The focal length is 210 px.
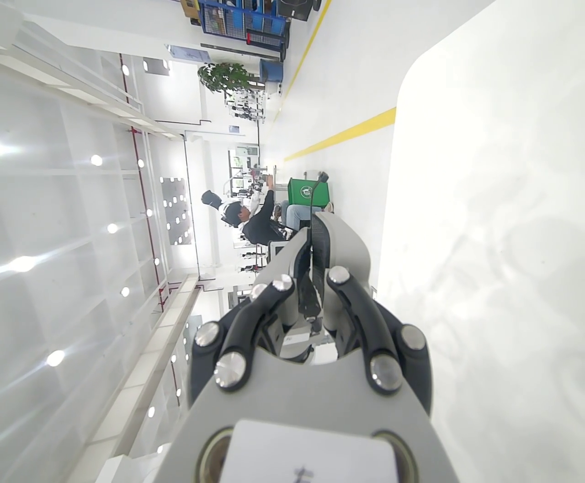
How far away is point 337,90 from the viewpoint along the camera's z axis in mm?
2151

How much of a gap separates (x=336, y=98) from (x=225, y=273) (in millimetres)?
6684

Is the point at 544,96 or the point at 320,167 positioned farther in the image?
the point at 320,167

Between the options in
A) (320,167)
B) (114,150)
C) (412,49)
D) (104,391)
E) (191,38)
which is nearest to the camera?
(412,49)

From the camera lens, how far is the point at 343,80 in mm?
2004

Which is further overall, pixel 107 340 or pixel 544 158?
pixel 107 340

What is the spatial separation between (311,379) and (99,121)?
743.8 cm

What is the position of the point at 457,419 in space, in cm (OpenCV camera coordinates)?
(19.2, 25.2, 26.4)

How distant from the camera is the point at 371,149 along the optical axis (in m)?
1.588

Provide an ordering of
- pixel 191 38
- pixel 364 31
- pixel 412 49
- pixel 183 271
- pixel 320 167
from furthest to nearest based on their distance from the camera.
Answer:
pixel 183 271 > pixel 191 38 > pixel 320 167 > pixel 364 31 > pixel 412 49

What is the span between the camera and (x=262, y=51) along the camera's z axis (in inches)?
165.98

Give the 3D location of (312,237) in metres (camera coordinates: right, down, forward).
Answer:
(0.002, 0.007, 0.122)

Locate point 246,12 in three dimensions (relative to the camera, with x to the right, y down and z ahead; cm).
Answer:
(-110.7, -370.1, 352.7)

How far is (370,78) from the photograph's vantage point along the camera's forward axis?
1593 mm

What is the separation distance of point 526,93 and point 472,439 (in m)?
0.390

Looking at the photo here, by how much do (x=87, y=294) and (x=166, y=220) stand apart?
114.37 inches

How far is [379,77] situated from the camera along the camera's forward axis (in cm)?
149.3

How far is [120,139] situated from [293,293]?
7.807m

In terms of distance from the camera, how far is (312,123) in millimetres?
2872

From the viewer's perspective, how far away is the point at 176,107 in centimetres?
637.4

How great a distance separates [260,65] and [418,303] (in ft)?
18.030

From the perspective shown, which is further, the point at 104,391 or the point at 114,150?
the point at 114,150

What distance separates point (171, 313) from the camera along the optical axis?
632.5 cm
